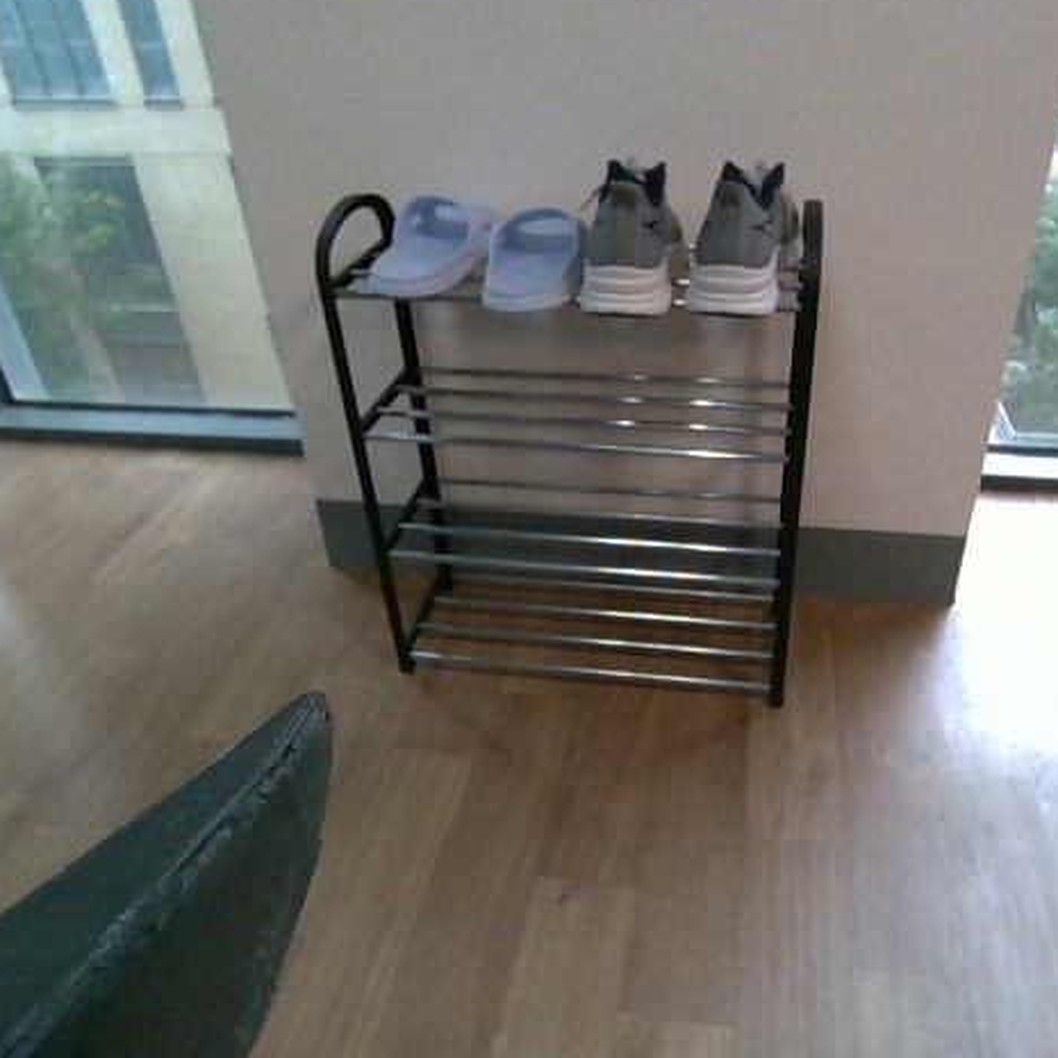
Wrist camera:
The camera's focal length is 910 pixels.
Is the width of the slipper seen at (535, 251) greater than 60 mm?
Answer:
Yes
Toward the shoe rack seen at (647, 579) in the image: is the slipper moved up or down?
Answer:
Down
